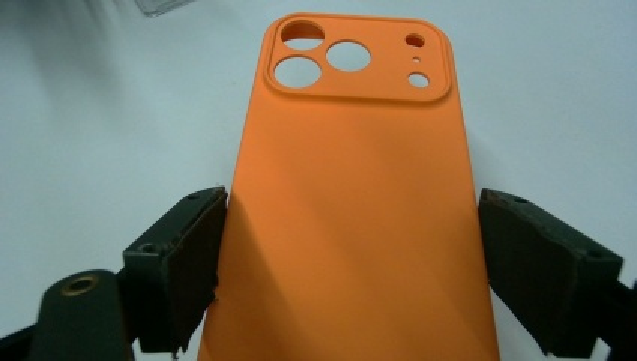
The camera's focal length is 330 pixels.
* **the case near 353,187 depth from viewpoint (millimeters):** 86
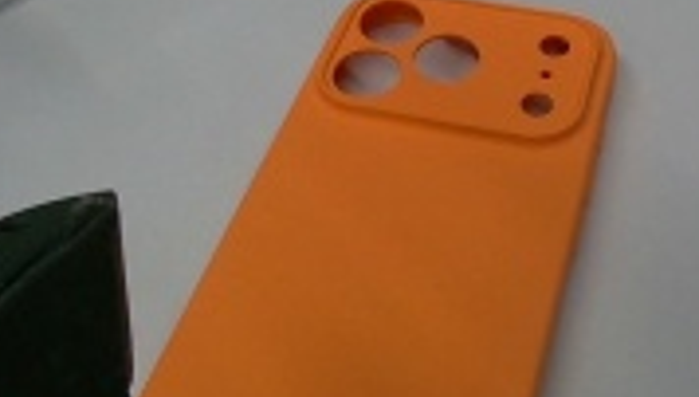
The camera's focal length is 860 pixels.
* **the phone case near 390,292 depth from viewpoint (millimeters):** 180
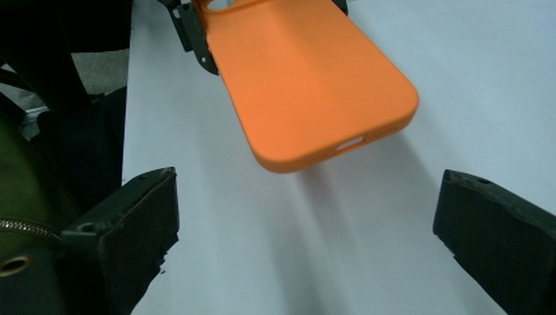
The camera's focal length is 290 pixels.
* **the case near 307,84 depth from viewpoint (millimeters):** 137
